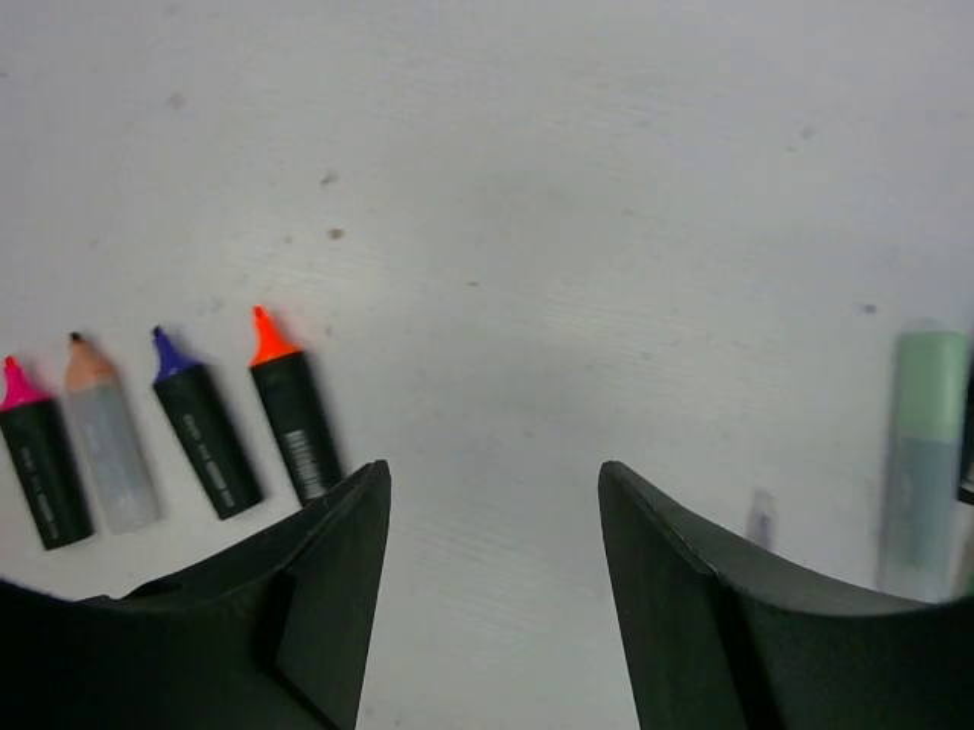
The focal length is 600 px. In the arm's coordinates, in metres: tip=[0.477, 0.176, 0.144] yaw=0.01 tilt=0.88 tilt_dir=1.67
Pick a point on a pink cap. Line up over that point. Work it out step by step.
Pink cap: pixel (22, 391)
Going straight down, the gripper lands at: (526, 413)
Error right in the image ≈ -0.249 m
Error up in the image ≈ 0.008 m
Image right, in the arm's axes = (cos(yaw), sin(yaw)) = (cos(0.01), sin(0.01)) = (1.000, 0.010)
Image up, in the arm's axes = (-sin(yaw), cos(yaw)) = (-0.010, 1.000)
Move = error right * image right + error up * image up = -0.249 * (1.000, 0.010) + 0.008 * (-0.010, 1.000) = (-0.249, 0.006) m
Goal = tip + move = (0.477, 0.176) + (-0.249, 0.006) = (0.228, 0.182) m
Length of the move = sqrt((-0.249)^2 + 0.006^2) = 0.249 m
Lined up before moving (within 0.02 m)? 0.249 >= 0.02, so no
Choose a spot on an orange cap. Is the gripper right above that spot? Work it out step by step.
Orange cap: pixel (271, 345)
Going straight down, the gripper lands at: (526, 413)
Error right in the image ≈ -0.118 m
Error up in the image ≈ 0.030 m
Image right, in the arm's axes = (cos(yaw), sin(yaw)) = (cos(0.01), sin(0.01)) = (1.000, 0.010)
Image up, in the arm's axes = (-sin(yaw), cos(yaw)) = (-0.010, 1.000)
Move = error right * image right + error up * image up = -0.118 * (1.000, 0.010) + 0.030 * (-0.010, 1.000) = (-0.118, 0.029) m
Goal = tip + move = (0.477, 0.176) + (-0.118, 0.029) = (0.359, 0.205) m
Length of the move = sqrt((-0.118)^2 + 0.029^2) = 0.122 m
Lined up (within 0.02 m)? 0.122 >= 0.02, so no
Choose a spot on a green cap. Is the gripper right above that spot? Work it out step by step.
Green cap: pixel (935, 358)
Going straight down, the gripper lands at: (526, 413)
Error right in the image ≈ 0.171 m
Error up in the image ≈ 0.025 m
Image right, in the arm's axes = (cos(yaw), sin(yaw)) = (cos(0.01), sin(0.01)) = (1.000, 0.010)
Image up, in the arm's axes = (-sin(yaw), cos(yaw)) = (-0.010, 1.000)
Move = error right * image right + error up * image up = 0.171 * (1.000, 0.010) + 0.025 * (-0.010, 1.000) = (0.171, 0.027) m
Goal = tip + move = (0.477, 0.176) + (0.171, 0.027) = (0.648, 0.203) m
Length of the move = sqrt(0.171^2 + 0.027^2) = 0.173 m
Lined up (within 0.02 m)? 0.173 >= 0.02, so no
